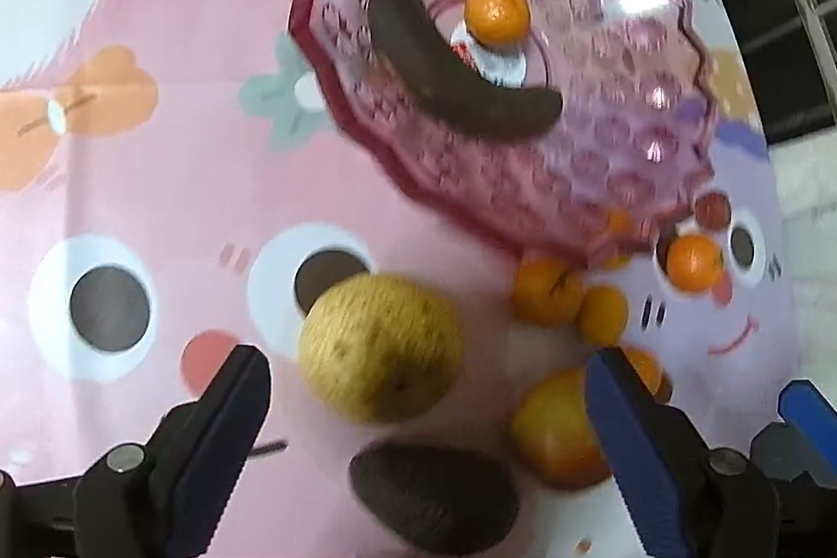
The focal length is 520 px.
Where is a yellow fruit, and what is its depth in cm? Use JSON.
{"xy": [379, 348], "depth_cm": 19.7}
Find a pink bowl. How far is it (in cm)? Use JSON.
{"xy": [624, 161], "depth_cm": 29.8}
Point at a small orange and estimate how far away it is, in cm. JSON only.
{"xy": [497, 8], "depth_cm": 27.9}
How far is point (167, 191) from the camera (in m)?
0.23
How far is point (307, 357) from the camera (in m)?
0.21
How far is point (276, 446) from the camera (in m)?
0.23
